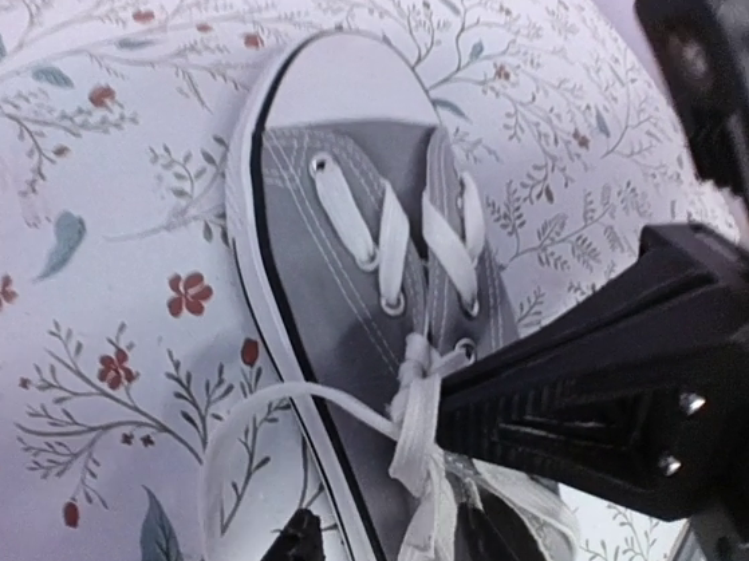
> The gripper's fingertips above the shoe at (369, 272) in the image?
No.
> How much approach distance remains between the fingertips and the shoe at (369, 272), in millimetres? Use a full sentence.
Counting only the direction the gripper points, the shoe at (369, 272) is ahead of the jaw tips by 70 mm.
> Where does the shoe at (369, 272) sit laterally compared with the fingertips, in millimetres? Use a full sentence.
The left-right offset of the shoe at (369, 272) with respect to the end effector is 6 mm left.
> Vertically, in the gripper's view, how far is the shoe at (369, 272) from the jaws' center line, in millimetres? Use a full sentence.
For the arm to point straight at the shoe at (369, 272), its up/down shift in the gripper's own frame is 32 mm up.
